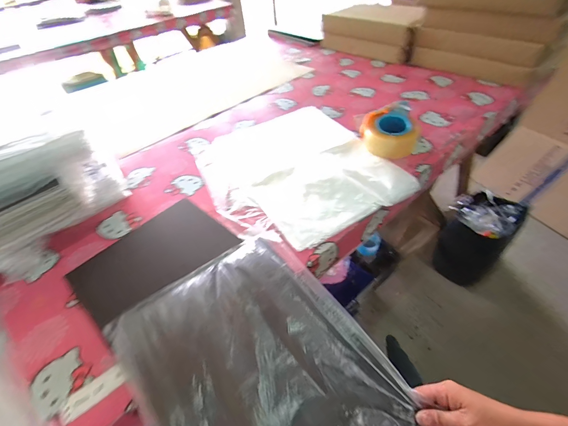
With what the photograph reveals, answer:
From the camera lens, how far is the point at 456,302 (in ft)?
4.30

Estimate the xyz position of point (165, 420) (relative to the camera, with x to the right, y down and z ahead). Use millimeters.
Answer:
(-139, 243, 331)

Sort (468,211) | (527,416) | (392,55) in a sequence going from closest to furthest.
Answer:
(527,416)
(392,55)
(468,211)

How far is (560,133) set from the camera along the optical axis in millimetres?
1554

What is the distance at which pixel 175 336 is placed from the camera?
39.6 centimetres

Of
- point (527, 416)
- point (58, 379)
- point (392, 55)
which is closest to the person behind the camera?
point (527, 416)

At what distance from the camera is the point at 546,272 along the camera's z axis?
4.551 feet

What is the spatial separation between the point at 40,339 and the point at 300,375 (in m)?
0.41

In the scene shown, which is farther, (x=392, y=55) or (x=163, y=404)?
(x=392, y=55)

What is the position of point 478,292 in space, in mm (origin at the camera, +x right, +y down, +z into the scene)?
(890, 366, 1296)

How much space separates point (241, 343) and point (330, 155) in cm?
45.6

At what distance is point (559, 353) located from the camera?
1130 millimetres

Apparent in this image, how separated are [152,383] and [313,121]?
0.69 meters

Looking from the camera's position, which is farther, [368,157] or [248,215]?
[368,157]

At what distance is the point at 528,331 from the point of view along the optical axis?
1.19 meters

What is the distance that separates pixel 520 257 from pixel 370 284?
0.92 meters

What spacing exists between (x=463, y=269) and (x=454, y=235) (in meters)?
0.17

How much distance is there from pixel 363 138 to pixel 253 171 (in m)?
0.29

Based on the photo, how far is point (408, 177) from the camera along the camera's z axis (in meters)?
0.61

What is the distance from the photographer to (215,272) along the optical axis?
46.9 centimetres

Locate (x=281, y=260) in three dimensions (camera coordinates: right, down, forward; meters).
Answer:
(-0.004, 0.080, 0.472)

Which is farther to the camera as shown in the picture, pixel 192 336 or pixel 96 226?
pixel 96 226

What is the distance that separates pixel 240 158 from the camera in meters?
0.71
